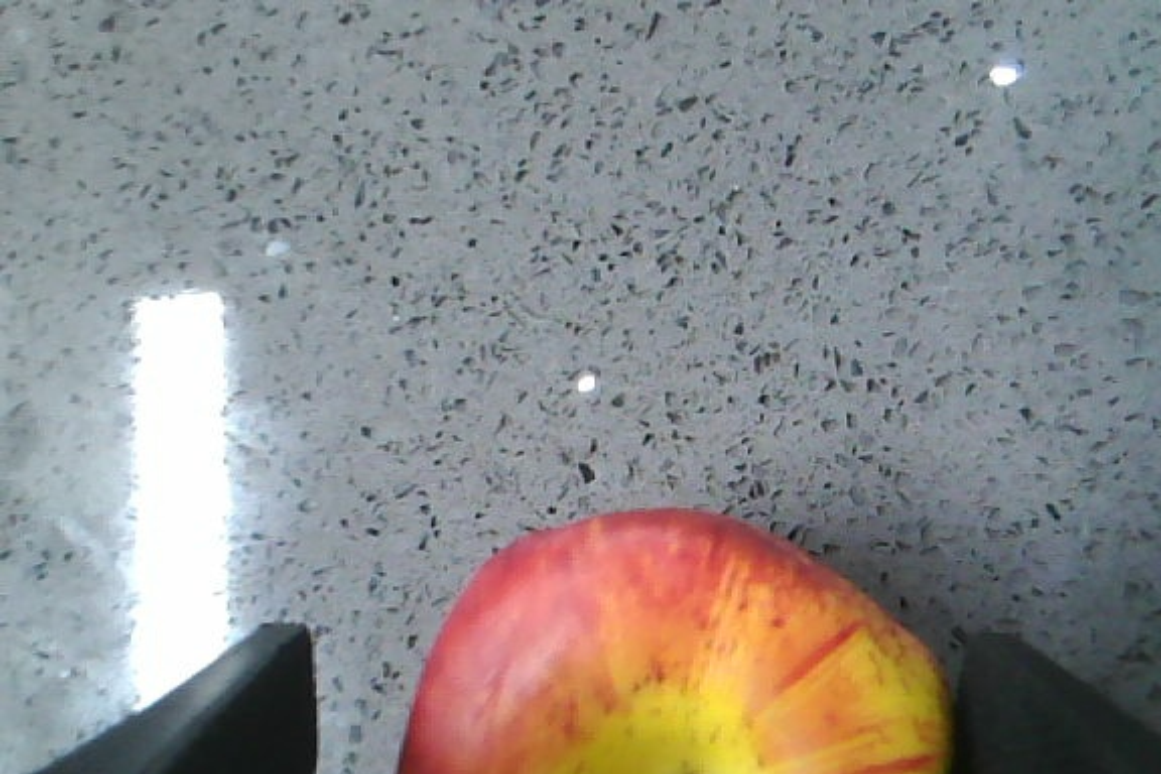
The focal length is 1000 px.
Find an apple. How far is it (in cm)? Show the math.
Pixel: (674, 756)
Endpoints: (406, 737), (948, 737)
Size in the image = 948 - 406 = 542 px
True size ~ 6.6 cm
Depth = focal length * true size / size in the image = 1000 * 6.6 / 542 = 12.2 cm
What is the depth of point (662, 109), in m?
0.20
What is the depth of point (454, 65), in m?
0.20
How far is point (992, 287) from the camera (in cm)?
18.5
